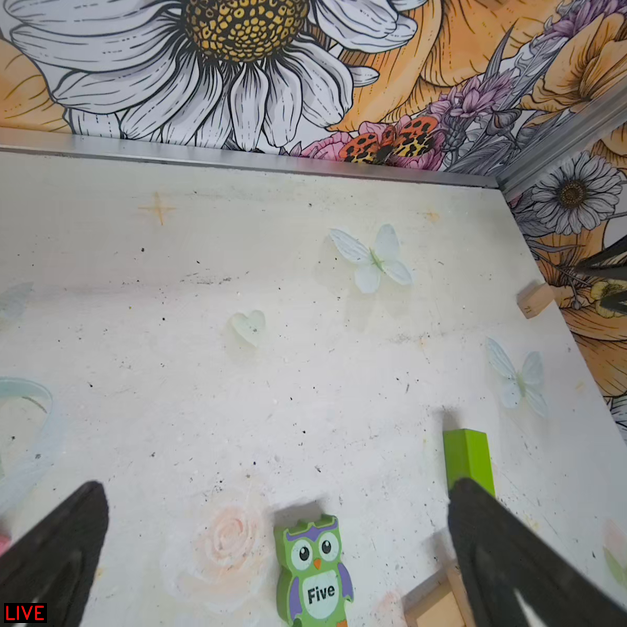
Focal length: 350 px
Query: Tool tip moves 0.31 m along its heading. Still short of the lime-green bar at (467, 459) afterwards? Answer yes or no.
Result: No.
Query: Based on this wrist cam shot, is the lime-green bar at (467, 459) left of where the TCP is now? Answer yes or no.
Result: No.
